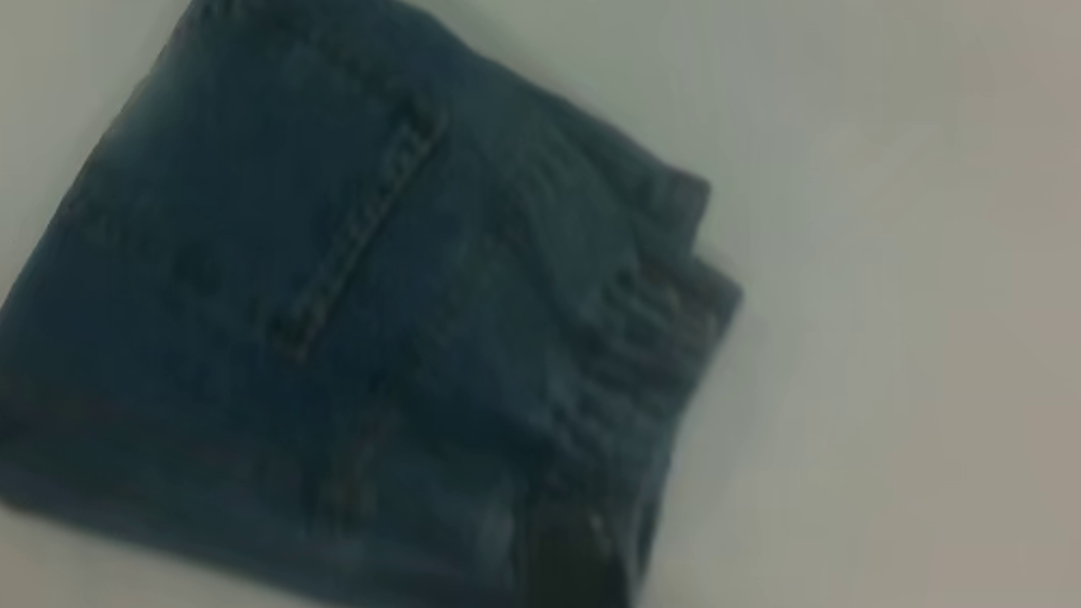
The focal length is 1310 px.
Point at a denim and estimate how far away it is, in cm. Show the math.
Pixel: (354, 302)
Edges: (78, 175), (657, 518)
Apparent size = √((657 - 78)² + (518 - 175)²) = 673 px
Physical size ≈ 28.2 cm
Distance = focal length × physical size / apparent size = 1310 × 28.2 / 673 = 54.9 cm
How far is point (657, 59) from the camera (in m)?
0.581
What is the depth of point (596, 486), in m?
0.536
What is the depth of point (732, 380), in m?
0.548
